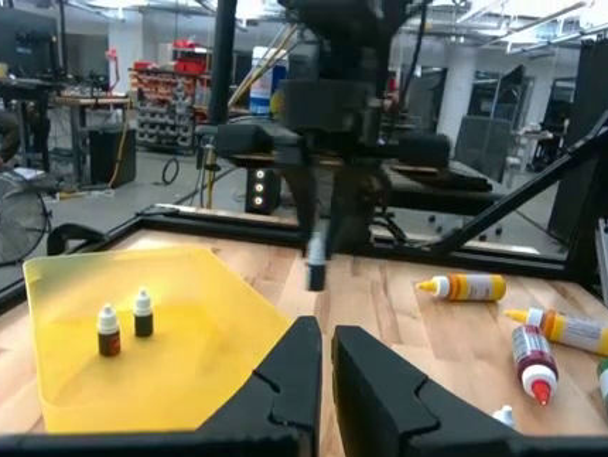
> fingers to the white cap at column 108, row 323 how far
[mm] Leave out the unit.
385
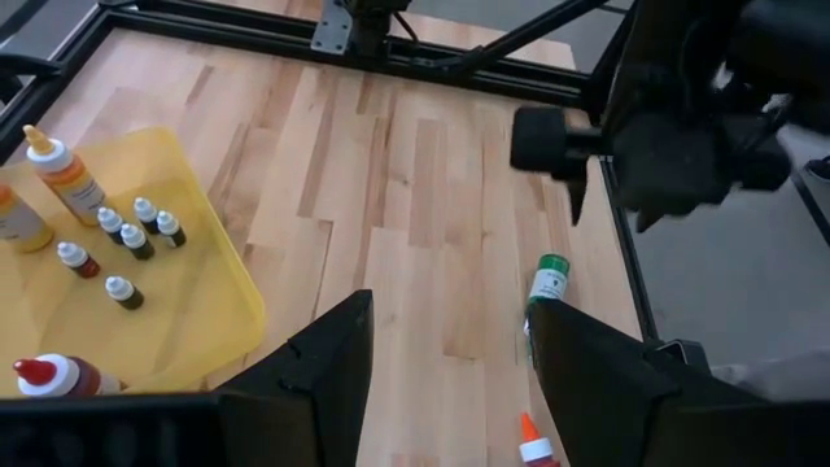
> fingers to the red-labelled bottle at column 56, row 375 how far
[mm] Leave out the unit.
306
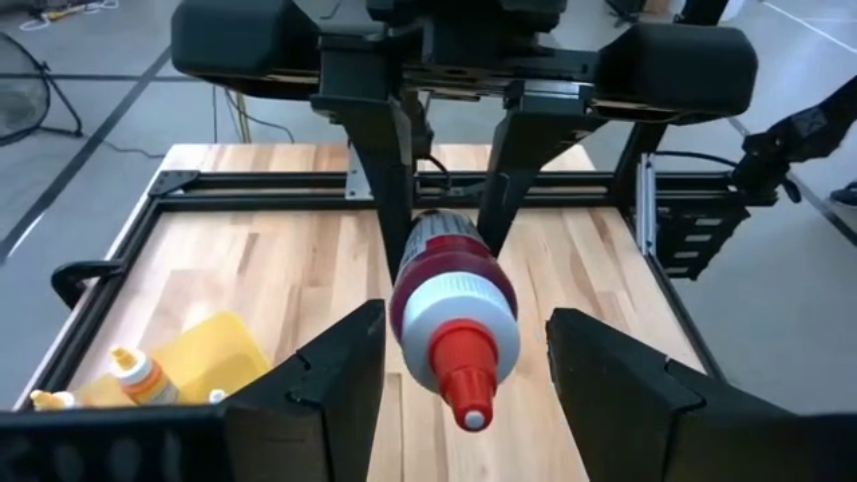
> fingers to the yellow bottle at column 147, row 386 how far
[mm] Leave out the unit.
409
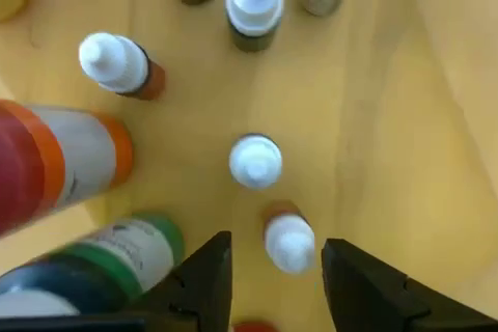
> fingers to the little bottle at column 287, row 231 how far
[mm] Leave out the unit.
6
